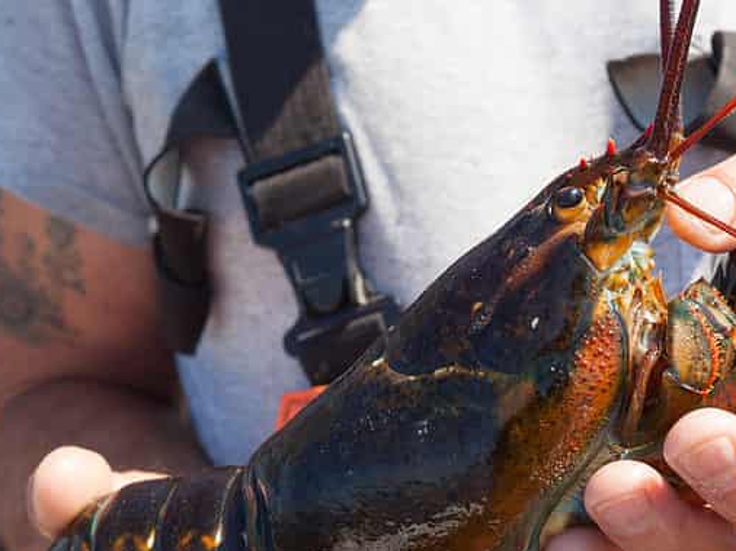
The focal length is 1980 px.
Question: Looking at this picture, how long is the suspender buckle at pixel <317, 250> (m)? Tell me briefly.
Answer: I'd guess 0.078 m.

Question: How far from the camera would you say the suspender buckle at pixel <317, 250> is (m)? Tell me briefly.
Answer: Close to 0.692 m.

